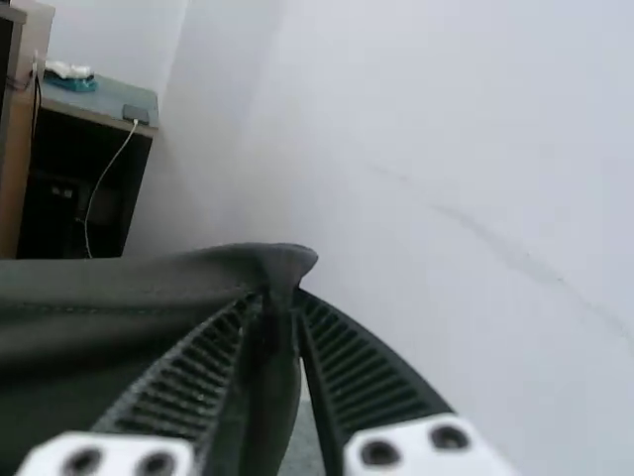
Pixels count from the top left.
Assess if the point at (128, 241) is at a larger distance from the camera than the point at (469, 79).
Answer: yep
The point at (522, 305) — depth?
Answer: approximately 46.9 cm
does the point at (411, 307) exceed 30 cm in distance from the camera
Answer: yep
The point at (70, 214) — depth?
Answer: approximately 164.0 cm
